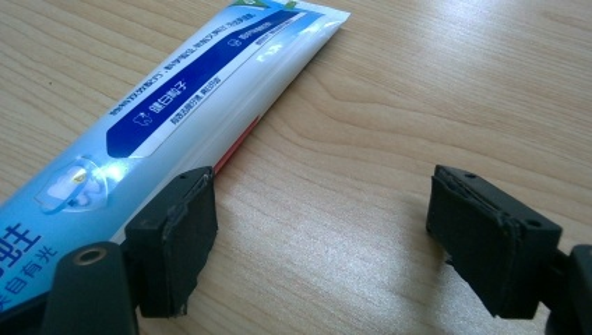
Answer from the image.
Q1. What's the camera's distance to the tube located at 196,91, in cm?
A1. about 9.9 centimetres

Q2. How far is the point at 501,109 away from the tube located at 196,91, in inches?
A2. about 4.9 inches

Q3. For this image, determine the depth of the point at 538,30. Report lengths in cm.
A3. about 15.5 centimetres

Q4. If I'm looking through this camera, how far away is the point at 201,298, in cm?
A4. about 9.5 centimetres

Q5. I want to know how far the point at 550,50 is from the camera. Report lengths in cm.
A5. about 14.7 centimetres

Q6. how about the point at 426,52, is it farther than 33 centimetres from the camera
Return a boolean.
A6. false

